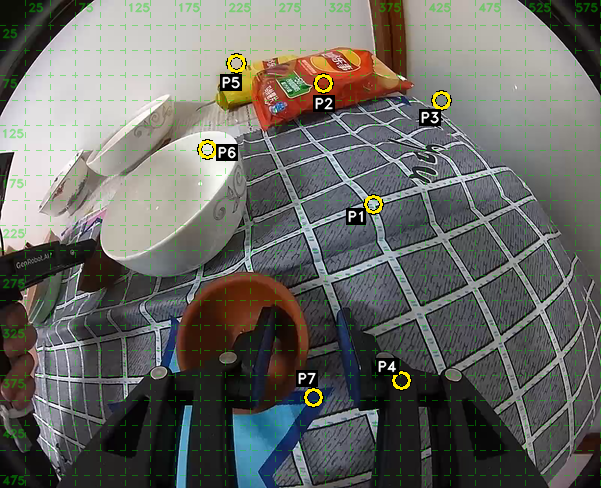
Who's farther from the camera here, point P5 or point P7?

point P5

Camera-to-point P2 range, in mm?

207

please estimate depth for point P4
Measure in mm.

63

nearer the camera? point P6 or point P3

point P6

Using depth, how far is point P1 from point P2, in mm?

176

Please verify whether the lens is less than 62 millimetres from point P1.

no

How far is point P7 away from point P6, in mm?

190

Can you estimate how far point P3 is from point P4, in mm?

483

